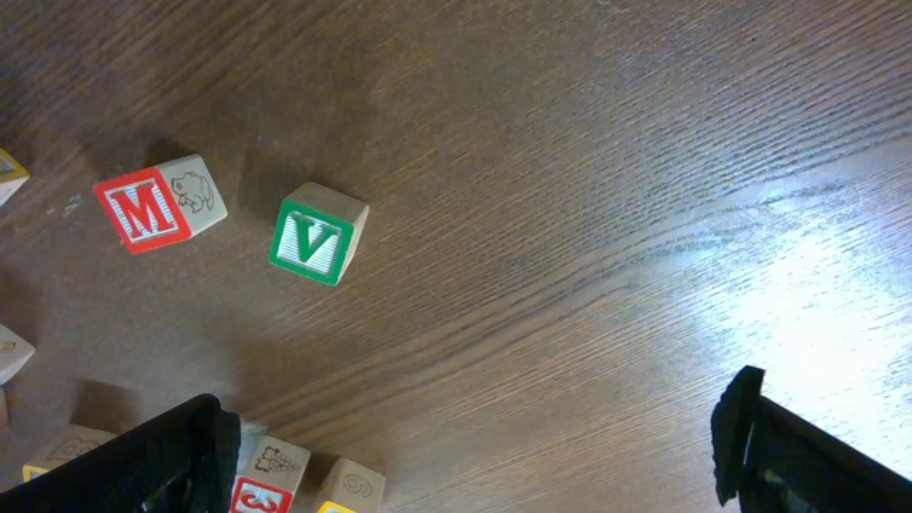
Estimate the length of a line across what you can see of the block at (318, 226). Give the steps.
True span ≈ 3.9 cm
Opposite edges: (303, 274), (331, 189)
Span in pixels = √((331 - 303)² + (274 - 189)²) = 89 px
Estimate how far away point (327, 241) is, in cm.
18.3
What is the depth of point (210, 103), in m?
0.19
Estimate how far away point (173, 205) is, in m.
0.18
